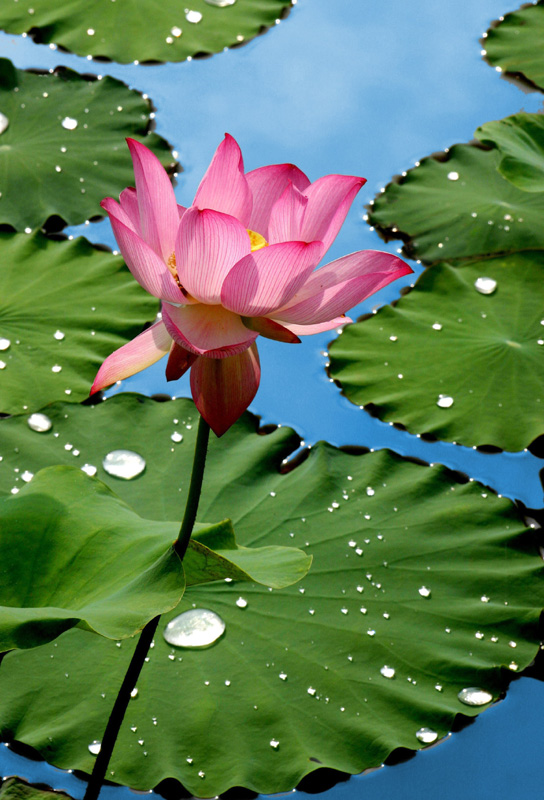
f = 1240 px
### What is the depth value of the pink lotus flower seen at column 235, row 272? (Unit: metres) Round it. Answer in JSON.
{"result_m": 0.65}

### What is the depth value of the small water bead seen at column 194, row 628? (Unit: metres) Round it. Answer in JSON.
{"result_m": 0.84}

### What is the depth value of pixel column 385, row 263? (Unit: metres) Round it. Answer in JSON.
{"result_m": 0.69}

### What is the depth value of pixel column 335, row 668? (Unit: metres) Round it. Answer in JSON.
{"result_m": 0.83}

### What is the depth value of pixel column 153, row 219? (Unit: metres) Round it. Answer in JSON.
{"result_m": 0.68}

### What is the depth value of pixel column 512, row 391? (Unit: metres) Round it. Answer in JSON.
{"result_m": 1.05}

